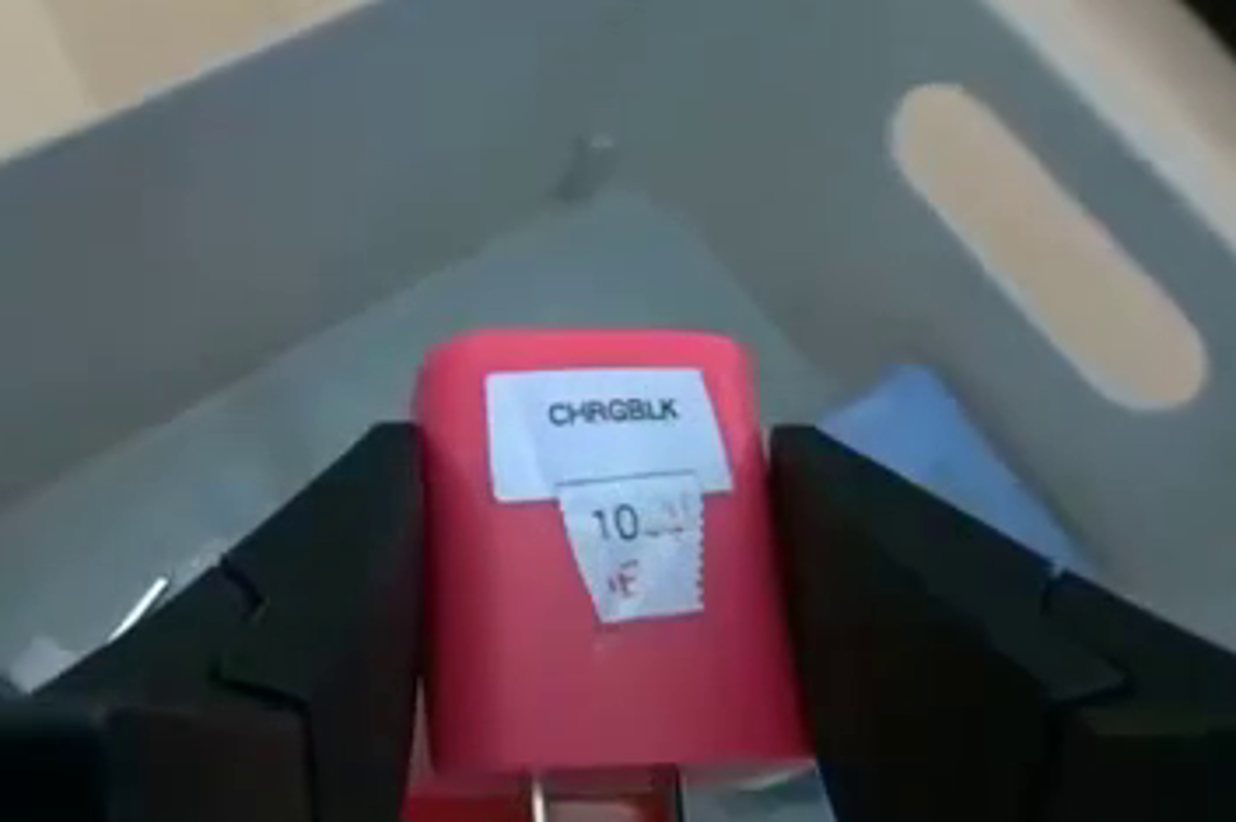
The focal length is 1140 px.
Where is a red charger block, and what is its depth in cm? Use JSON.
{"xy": [603, 543], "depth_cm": 9.1}
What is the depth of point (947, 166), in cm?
25.2
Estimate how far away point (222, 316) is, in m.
0.176
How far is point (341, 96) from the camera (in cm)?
15.0
